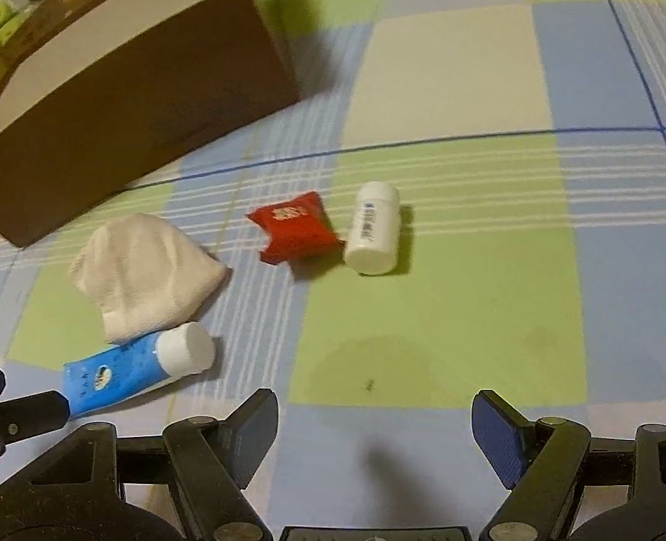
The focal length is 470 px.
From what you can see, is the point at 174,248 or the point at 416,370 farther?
the point at 174,248

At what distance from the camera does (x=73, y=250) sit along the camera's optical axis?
38.1cm

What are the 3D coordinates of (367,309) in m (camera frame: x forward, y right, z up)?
(0.247, 0.018, -0.021)

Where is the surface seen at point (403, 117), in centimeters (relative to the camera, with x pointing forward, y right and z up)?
(31.5, 4.8, 10.8)

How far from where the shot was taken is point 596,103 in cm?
26.5

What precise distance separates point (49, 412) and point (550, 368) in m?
0.236

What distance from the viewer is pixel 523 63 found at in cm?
30.6

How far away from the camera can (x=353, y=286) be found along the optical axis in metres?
0.259

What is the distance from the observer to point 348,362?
0.235m

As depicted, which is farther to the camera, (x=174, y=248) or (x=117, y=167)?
(x=117, y=167)

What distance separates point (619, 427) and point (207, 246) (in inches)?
10.71

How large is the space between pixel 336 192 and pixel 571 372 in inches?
7.08

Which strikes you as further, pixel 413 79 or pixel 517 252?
pixel 413 79

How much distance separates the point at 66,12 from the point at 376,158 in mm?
1426

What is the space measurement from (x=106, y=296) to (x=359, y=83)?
0.245 m

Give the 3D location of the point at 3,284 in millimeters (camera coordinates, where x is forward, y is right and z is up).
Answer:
(407, -351, -12)

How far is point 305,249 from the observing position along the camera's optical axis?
0.259 metres

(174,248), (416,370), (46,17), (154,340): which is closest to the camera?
(416,370)

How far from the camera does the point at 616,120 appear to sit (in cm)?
25.3

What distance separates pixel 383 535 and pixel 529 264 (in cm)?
20.0

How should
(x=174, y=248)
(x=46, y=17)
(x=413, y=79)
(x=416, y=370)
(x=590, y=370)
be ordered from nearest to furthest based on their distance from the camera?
(x=590, y=370) < (x=416, y=370) < (x=174, y=248) < (x=413, y=79) < (x=46, y=17)

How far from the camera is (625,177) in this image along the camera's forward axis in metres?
0.231

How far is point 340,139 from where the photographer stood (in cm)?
32.6
